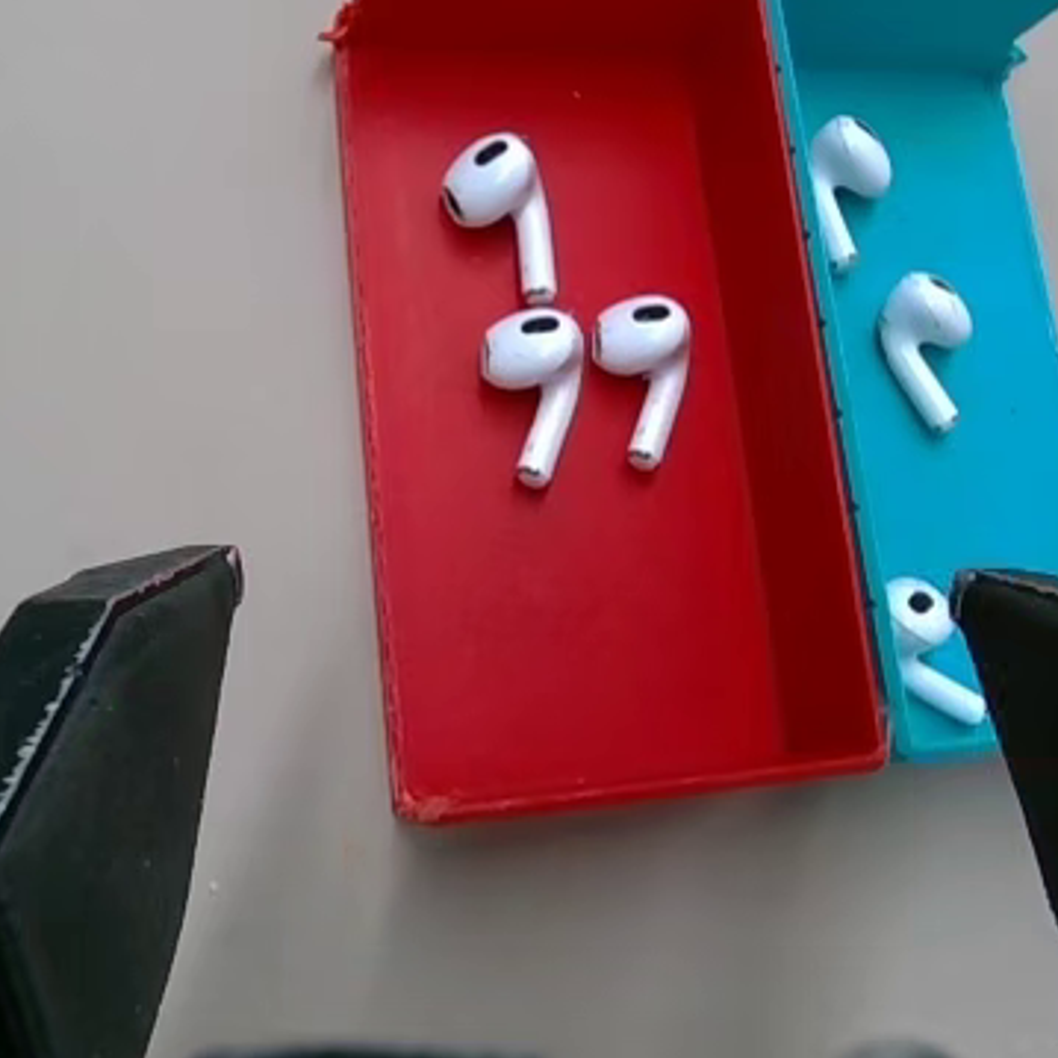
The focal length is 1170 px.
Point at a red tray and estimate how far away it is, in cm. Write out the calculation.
Position in the image: (611, 638)
Opposite edges: (362, 374), (817, 331)
Size in pixels = √((817 - 362)² + (374 - 331)²) = 457 px
Actual size ≈ 7.8 cm
Depth = focal length × actual size / size in pixels = 1170 × 7.8 / 457 = 20.0 cm
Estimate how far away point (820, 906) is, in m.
0.20
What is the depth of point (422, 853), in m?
0.19
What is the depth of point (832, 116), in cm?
23.9
